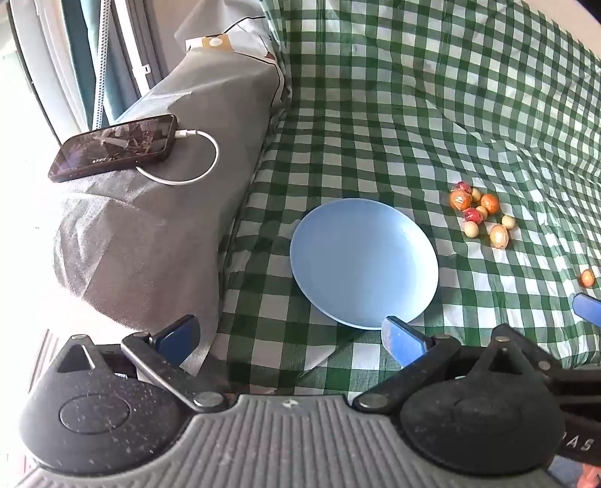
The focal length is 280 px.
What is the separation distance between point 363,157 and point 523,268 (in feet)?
1.175

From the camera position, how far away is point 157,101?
30.4 cm

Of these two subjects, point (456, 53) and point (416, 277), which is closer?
point (416, 277)

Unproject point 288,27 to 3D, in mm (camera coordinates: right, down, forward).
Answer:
(-10, -502, 481)

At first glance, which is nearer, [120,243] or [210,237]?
[120,243]

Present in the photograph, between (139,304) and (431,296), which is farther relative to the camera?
(431,296)

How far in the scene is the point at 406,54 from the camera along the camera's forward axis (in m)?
0.484

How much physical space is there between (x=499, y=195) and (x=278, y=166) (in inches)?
17.36

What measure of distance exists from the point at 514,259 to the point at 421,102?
1.321 ft

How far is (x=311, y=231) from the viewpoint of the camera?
0.369 metres

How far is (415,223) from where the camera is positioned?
40.7 cm

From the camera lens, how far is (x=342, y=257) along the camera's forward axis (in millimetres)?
362

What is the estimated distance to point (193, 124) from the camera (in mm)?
292

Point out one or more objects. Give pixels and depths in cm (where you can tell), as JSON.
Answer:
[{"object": "white cable", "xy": [217, 153]}, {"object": "grey fabric-covered bulk", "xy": [150, 233], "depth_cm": 22.5}, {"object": "dark phone", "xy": [113, 147], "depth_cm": 23.8}]

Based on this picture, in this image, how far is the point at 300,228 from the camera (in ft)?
1.187

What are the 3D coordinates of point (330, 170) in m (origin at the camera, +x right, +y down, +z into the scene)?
(0.065, -0.137, 0.464)

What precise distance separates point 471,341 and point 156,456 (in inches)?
14.74

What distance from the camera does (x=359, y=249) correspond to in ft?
1.213
